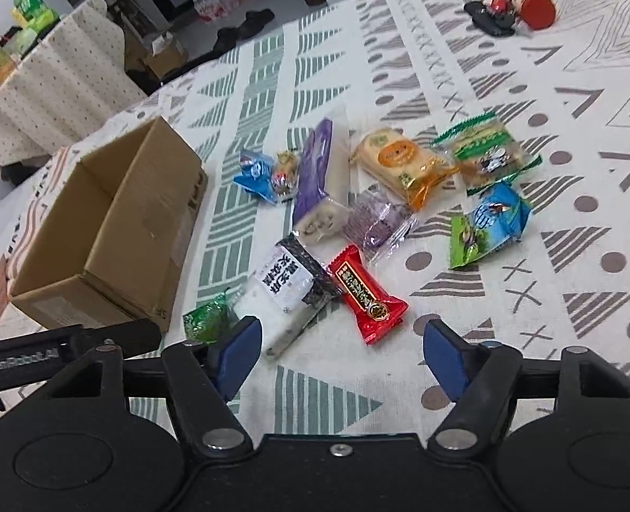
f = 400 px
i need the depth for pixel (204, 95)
From where the picture was taken, pixel (204, 95) is about 0.595 m away.
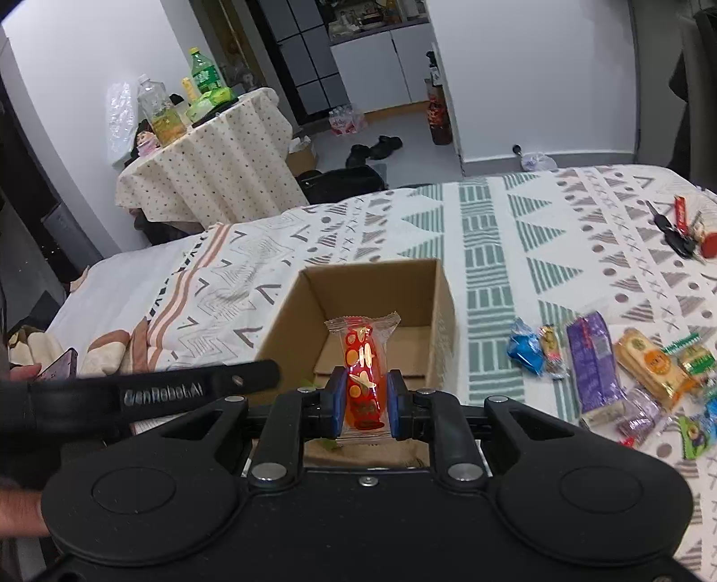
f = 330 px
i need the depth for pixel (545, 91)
From where the picture was taken, pixel (545, 91) is about 1.134 m away.
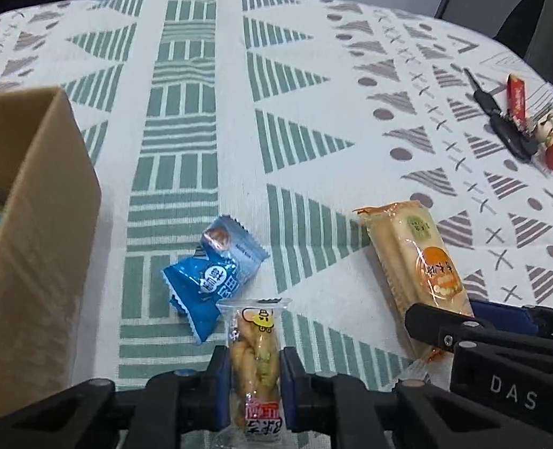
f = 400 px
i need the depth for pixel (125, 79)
From where the picture was taken, pixel (125, 79) is about 0.321 m away.
